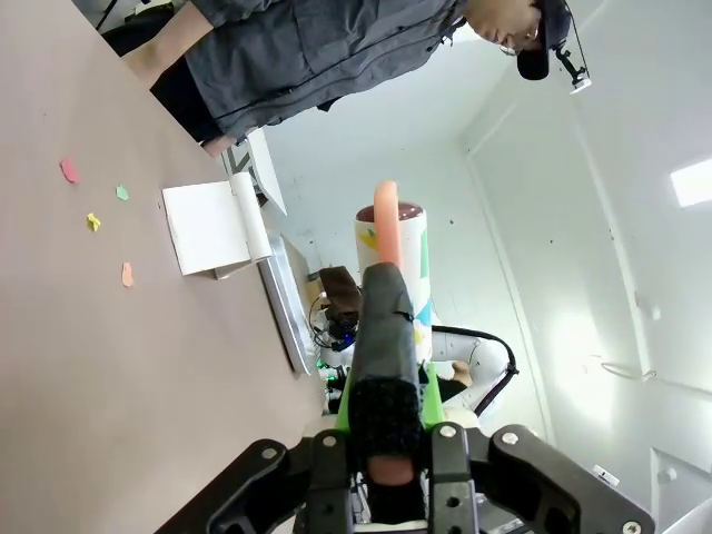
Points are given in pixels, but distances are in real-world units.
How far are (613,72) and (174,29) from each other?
2.187 meters

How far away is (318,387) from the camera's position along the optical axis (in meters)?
1.117

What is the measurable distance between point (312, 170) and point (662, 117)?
3.550m

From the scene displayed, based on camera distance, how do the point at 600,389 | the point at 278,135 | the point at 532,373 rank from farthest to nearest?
the point at 532,373, the point at 278,135, the point at 600,389

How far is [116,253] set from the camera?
0.913ft

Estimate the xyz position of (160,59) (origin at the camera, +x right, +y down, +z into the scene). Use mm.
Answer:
(-336, -378, 531)

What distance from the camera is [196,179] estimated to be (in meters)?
0.552

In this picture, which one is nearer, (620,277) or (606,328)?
(620,277)

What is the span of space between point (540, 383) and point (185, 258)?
4.261 metres

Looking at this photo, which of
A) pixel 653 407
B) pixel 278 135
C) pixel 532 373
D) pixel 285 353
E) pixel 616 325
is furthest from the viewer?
pixel 532 373

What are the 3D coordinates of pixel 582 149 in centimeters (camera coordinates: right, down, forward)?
(140.9, -89.1, 222.6)

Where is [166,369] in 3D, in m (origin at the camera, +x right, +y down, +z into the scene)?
(-0.169, 0.070, 0.310)

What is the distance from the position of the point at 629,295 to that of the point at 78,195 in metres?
2.668

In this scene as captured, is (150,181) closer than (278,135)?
Yes

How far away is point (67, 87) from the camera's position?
0.748ft

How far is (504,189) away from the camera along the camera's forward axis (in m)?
3.631

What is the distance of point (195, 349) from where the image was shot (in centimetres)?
38.7

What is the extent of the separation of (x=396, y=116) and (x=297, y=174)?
1364mm

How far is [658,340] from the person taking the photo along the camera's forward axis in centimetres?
196.8

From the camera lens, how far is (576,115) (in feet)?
7.099

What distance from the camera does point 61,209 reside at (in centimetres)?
21.2

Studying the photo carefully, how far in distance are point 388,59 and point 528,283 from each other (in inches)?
132.90

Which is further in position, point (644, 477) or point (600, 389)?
point (600, 389)
